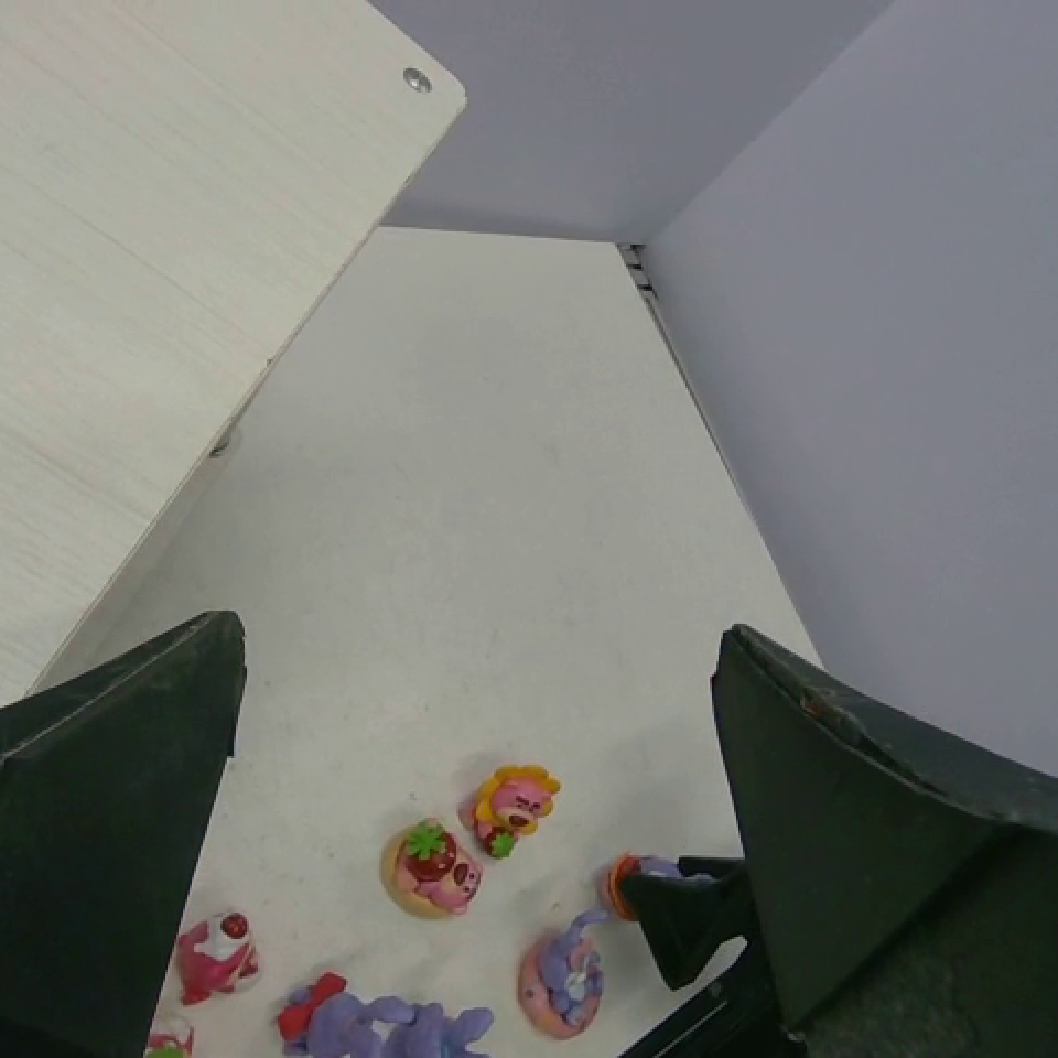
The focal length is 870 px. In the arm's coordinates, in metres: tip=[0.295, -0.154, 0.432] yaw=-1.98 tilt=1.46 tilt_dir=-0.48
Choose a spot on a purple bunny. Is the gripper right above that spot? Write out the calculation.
Purple bunny: pixel (437, 1026)
Spot straight below the gripper: (68, 917)
Error right in the picture ≈ 0.199 m
Error up in the picture ≈ -0.042 m
Picture right, in the arm's axes = (cos(yaw), sin(yaw)) = (cos(-1.98), sin(-1.98)) = (-0.398, -0.917)
Picture up, in the arm's axes = (-sin(yaw), cos(yaw)) = (0.917, -0.398)
Move = error right × picture right + error up × picture up = 0.199 × (-0.398, -0.917) + (-0.042) × (0.917, -0.398) = (-0.118, -0.166) m
Goal = tip + move = (0.295, -0.154) + (-0.118, -0.166) = (0.177, -0.320) m
Length of the move = √((-0.118)² + (-0.166)²) = 0.204 m
Lined up (within 0.02 m)? 0.204 ≥ 0.02, so no
